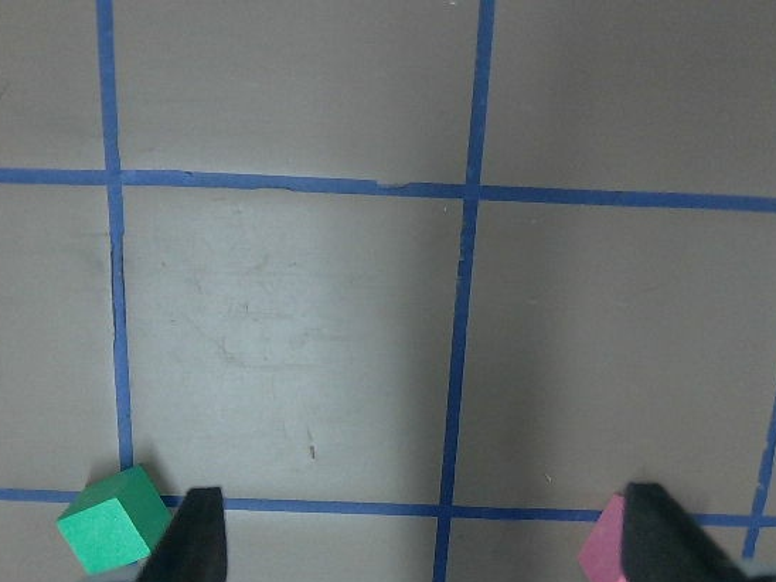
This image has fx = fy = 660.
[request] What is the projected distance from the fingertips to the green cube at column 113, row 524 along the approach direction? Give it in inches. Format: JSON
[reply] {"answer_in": 10.2}
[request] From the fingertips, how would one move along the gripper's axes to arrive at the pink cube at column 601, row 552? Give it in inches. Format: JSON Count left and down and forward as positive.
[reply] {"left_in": -5.9, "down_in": 7.3, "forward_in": 11.9}
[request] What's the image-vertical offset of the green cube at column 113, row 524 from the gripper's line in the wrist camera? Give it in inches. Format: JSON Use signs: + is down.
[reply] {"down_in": 5.7}
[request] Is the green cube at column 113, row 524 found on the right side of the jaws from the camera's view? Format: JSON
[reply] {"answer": false}
